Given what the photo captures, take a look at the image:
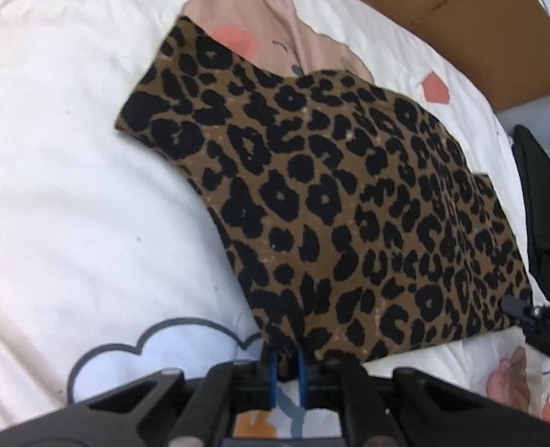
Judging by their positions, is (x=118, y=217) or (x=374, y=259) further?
(x=374, y=259)

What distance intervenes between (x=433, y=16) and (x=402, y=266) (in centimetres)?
40.2

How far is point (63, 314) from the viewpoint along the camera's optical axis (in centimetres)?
12.0

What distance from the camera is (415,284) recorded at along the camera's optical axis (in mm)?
218

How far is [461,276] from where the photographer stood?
9.67 inches

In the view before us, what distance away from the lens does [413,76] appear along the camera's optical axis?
34.0cm

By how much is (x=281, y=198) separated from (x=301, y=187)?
1.6cm

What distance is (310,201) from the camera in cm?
18.2

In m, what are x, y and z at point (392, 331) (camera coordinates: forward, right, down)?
(0.198, 0.077, 0.068)

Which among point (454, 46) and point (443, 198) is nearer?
point (443, 198)

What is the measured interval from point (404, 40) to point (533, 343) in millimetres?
384

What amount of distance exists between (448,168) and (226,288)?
0.232m

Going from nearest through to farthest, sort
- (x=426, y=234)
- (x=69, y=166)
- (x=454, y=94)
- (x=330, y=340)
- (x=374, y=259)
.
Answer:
(x=69, y=166) → (x=330, y=340) → (x=374, y=259) → (x=426, y=234) → (x=454, y=94)

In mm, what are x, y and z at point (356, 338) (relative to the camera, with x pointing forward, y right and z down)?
(183, 49, 67)

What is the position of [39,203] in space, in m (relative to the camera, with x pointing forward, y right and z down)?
(0.128, -0.110, -0.014)

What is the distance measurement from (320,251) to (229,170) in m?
0.064

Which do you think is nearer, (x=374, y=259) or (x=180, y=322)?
(x=180, y=322)

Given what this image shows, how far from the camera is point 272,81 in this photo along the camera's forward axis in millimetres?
207

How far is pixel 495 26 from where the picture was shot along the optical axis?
1.086 ft

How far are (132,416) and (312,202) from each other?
143 mm

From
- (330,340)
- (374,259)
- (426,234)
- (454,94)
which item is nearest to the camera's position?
(330,340)

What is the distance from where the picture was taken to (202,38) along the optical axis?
0.188 metres

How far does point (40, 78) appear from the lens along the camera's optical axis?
0.140 m
